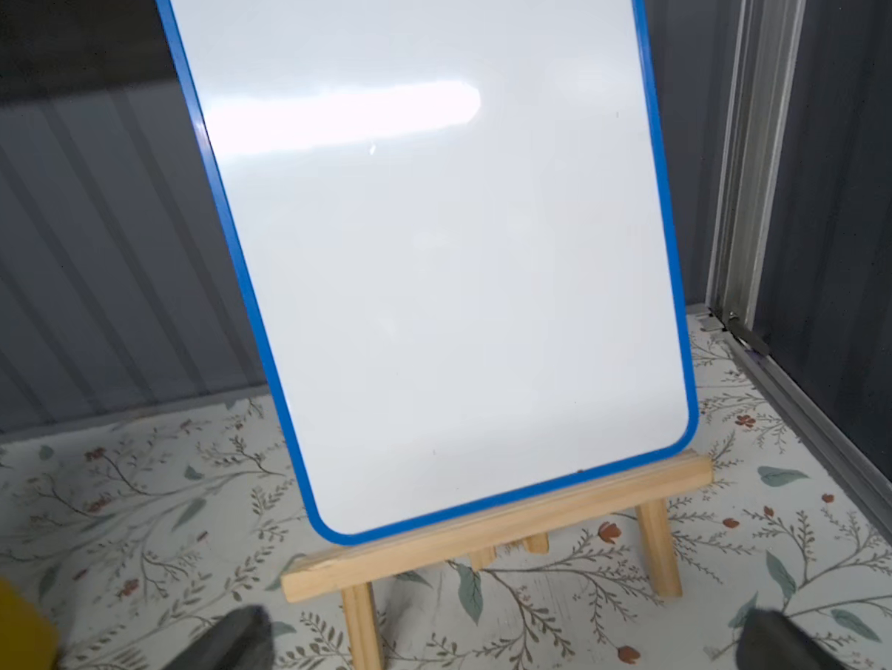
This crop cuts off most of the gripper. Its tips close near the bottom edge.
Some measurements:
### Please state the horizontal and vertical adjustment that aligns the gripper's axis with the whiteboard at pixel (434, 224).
Go 3.7 cm to the left and 3.3 cm up.

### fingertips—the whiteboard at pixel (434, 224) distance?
It measures 17.9 cm.

